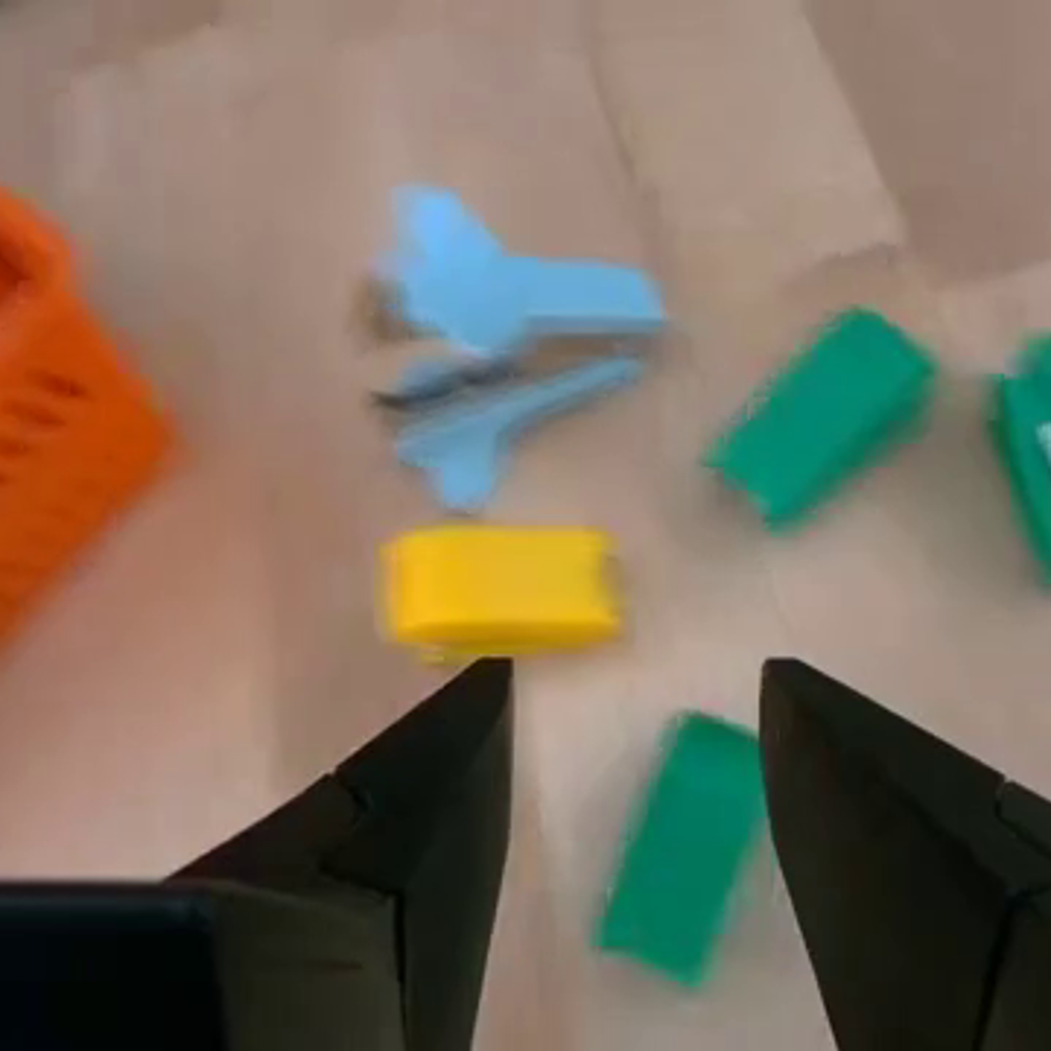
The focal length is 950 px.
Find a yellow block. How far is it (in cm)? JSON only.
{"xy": [494, 588], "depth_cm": 15.3}
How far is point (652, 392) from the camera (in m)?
0.183
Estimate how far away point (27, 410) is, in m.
0.167
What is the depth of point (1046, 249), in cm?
17.4
